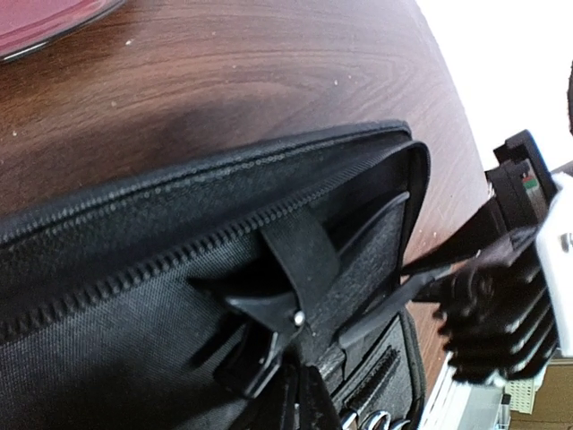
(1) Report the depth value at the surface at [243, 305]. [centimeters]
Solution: Approximately 7.4 cm.
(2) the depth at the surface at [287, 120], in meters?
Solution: Approximately 0.144 m.
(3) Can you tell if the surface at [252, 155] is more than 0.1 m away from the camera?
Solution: No.
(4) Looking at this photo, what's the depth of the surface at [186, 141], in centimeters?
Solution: Approximately 10.5 cm.
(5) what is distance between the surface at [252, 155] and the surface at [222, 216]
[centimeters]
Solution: Approximately 1.6 cm.
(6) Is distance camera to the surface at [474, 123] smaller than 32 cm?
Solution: No.
